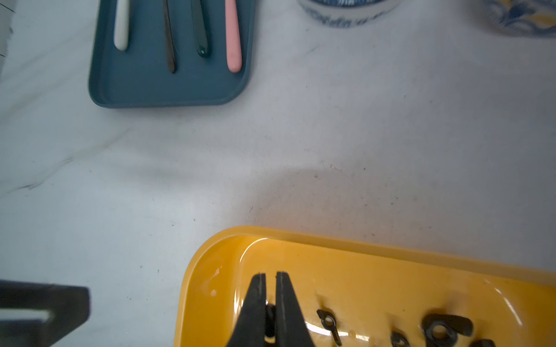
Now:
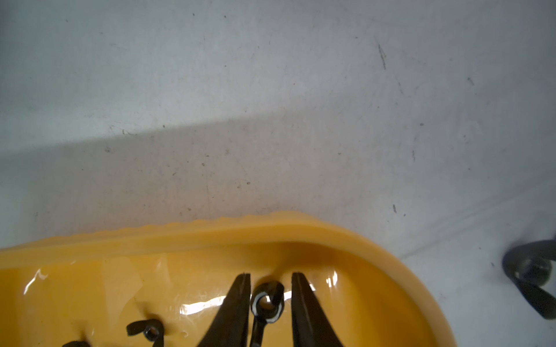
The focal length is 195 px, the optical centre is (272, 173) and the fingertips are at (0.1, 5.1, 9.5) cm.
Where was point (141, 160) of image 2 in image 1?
[340, 189]
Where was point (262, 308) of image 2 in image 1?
[433, 336]
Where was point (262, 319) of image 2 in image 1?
[435, 344]
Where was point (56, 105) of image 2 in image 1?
[285, 139]
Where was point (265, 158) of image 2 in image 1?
[448, 211]
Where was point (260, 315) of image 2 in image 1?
[433, 341]
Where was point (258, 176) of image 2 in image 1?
[439, 224]
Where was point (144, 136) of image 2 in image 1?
[347, 172]
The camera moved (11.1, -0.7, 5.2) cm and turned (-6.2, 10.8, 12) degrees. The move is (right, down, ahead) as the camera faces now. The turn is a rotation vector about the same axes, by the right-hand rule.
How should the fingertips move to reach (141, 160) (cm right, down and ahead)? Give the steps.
Same point in image 1: (340, 189)
Lens distortion: small
With the camera's turn undone = (340, 189) rotated by (6.2, -10.8, -12) degrees = (301, 158)
Parallax in x = 301 - 141 = 160 px
Pixels from centre = 301 - 272 = 29 px
Depth = (focal length × move right - pixels from centre × move ahead) / parallax = (195 × 11.1 - 29 × 5.2) / 160 = (2164.5 - 150.8) / 160 = 2013.7 / 160 = 12.6 cm
Right of the camera = (x - centre x) × depth / focal length = (141 - 272) × 12.6 / 195 = -8.5 cm
Down from the camera = (y - centre y) × depth / focal length = (160 - 173) × 12.6 / 195 = -0.8 cm
From the fingertips = (right, down, depth) - fingertips = (-8.5, -0.8, 12.6) - (0.1, 5.1, 9.5) = (-8.6, -5.9, 3.1) cm
If I closed now, would that point be between the fingertips? no
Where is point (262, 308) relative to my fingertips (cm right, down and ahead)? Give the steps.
Same point in image 1: (433, 336)
Lens distortion: small
With the camera's turn undone = (433, 336) rotated by (6.2, -10.8, -12) degrees = (393, 260)
Parallax in x = 393 - 262 = 131 px
Pixels from centre = 393 - 272 = 121 px
Depth = (focal length × move right - pixels from centre × move ahead) / parallax = (195 × 11.1 - 121 × 5.2) / 131 = (2164.5 - 629.2) / 131 = 1535.3 / 131 = 11.7 cm
Right of the camera ≈ -0.6 cm
Down from the camera ≈ 7.6 cm
From the fingertips = (right, down, depth) - fingertips = (-0.6, 7.6, 11.7) - (0.1, 5.1, 9.5) = (-0.7, 2.5, 2.2) cm
If I closed now, would that point be between the fingertips? no
